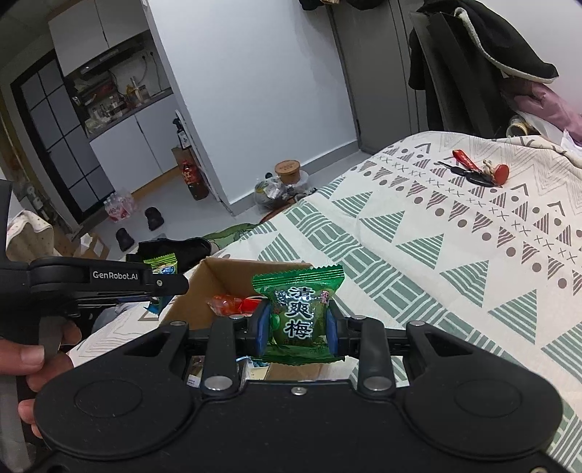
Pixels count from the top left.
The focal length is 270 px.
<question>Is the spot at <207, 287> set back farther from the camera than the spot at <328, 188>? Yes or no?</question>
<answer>no</answer>
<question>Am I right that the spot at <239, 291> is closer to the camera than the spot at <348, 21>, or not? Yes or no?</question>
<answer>yes</answer>
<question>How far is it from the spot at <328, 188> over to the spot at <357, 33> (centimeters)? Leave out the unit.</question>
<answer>118.3</answer>
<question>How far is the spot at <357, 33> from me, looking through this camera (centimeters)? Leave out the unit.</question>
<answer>112.2</answer>
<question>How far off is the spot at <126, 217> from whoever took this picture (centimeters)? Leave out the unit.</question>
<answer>195.2</answer>
